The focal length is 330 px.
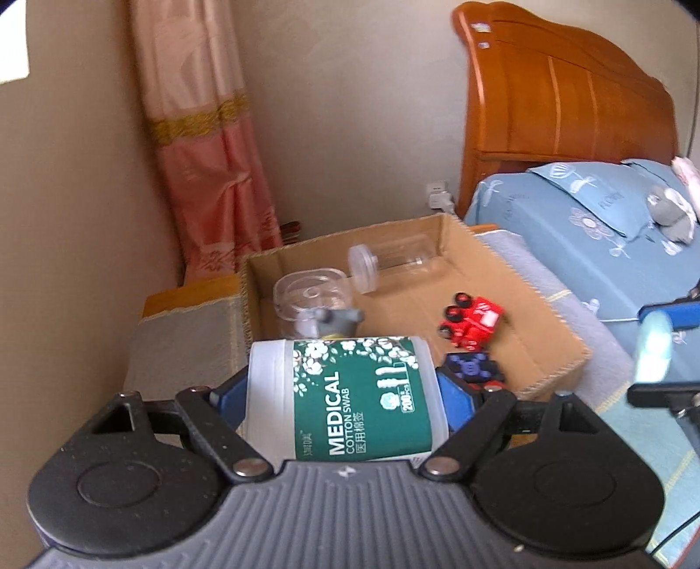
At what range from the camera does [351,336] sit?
0.825 ft

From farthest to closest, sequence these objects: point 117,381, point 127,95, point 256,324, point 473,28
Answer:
1. point 473,28
2. point 127,95
3. point 117,381
4. point 256,324

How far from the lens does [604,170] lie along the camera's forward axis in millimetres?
830

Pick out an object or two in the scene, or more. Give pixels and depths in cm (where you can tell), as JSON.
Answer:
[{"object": "pink curtain", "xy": [206, 153], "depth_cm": 58.5}, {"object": "red toy car", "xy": [473, 324], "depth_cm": 27.7}, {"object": "wooden headboard", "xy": [560, 96], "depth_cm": 83.0}, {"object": "clear tube", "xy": [390, 263]}, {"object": "dark blue block", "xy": [473, 370], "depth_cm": 24.2}, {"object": "clear jar", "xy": [315, 293]}]

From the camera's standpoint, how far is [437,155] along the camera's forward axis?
107.5 cm

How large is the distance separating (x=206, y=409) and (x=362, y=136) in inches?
41.15

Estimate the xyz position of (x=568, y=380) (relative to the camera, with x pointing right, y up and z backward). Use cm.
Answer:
(17.1, -6.6, -20.2)

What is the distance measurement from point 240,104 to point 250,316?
1.854 feet

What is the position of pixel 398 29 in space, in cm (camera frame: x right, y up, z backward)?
(16.4, 82.0, -75.6)

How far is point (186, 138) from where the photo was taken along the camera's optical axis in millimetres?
544

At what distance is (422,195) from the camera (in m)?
1.168

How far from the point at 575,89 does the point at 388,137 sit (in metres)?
0.796

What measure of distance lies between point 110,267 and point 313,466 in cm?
48.4

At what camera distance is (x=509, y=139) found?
87.7 centimetres

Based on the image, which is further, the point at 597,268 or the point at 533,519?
the point at 597,268

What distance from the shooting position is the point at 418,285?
0.372 meters

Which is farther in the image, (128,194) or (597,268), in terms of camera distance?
(597,268)

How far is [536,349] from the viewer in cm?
26.7
